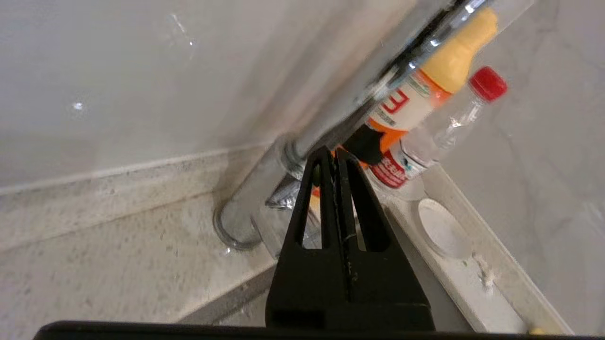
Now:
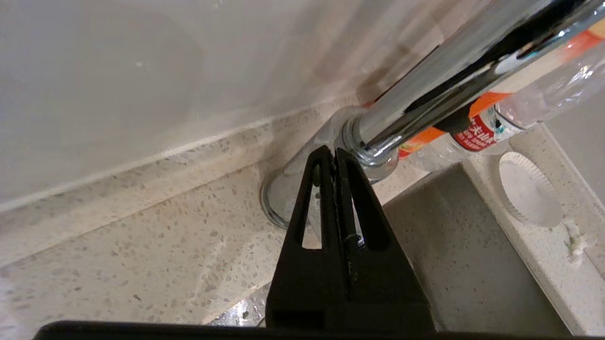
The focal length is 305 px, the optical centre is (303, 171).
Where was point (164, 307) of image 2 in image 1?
[115, 313]
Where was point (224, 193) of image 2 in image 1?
[181, 214]
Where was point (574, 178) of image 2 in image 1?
[477, 220]
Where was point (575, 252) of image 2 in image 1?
[487, 283]
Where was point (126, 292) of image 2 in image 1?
[78, 298]
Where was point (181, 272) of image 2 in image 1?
[135, 281]
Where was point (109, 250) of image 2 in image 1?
[65, 256]
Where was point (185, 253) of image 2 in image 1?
[141, 264]
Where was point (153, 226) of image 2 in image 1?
[112, 238]
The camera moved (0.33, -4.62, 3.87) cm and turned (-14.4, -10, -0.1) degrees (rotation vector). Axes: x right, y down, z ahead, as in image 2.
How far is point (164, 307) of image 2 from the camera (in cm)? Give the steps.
In image 1: (115, 313)
Lens distortion: small
With the camera's turn undone = (115, 313) rotated by (14.4, 10, 0.1) degrees = (192, 220)
Parallax in y = 220 - 307 = -87 px
Pixels from centre = 220 - 171 = 49 px
Depth = (focal length * move down - pixels from centre * move ahead) / parallax = (305 * (-4.62) - 49 * 3.87) / (-87) = (-1409.1 - 189.63) / (-87) = -1598.73 / (-87) = 18.4 cm
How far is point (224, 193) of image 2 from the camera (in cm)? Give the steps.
In image 1: (181, 214)
Lens distortion: small
With the camera's turn undone = (181, 214) rotated by (14.4, 10, 0.1) degrees = (240, 136)
Parallax in y = 136 - 193 = -57 px
Pixels from centre = 136 - 171 = -35 px
Depth = (focal length * move down - pixels from centre * move ahead) / parallax = (305 * (-4.62) - (-35) * 3.87) / (-57) = (-1409.1 - (-135.45)) / (-57) = -1273.65 / (-57) = 22.3 cm
